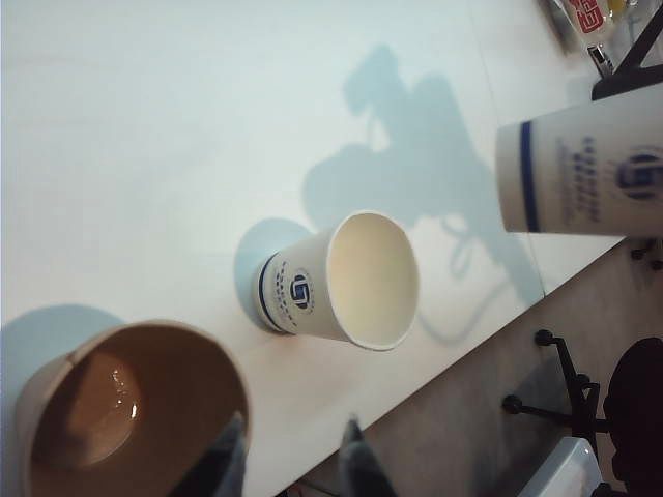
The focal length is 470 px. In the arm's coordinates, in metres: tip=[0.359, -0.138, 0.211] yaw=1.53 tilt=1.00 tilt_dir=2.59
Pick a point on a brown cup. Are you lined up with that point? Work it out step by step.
Brown cup: at (124, 408)
Going straight down, the gripper lands at: (91, 412)
Error right in the picture ≈ 0.015 m
Error up in the picture ≈ 0.003 m
Picture right, in the arm's axes = (cos(yaw), sin(yaw)) = (cos(1.53), sin(1.53)) = (0.041, 0.999)
Picture up, in the arm's axes = (-sin(yaw), cos(yaw)) = (-0.999, 0.041)
Move = error right · picture right + error up · picture up = 0.015 · (0.041, 0.999) + 0.003 · (-0.999, 0.041) = (-0.002, 0.015) m
New position = tip + move = (0.359, -0.138) + (-0.002, 0.015) = (0.357, -0.123) m
Length of the move = √((-0.002)² + 0.015²) = 0.015 m
Lined up (within 0.02 m)? 0.015 < 0.02, so yes
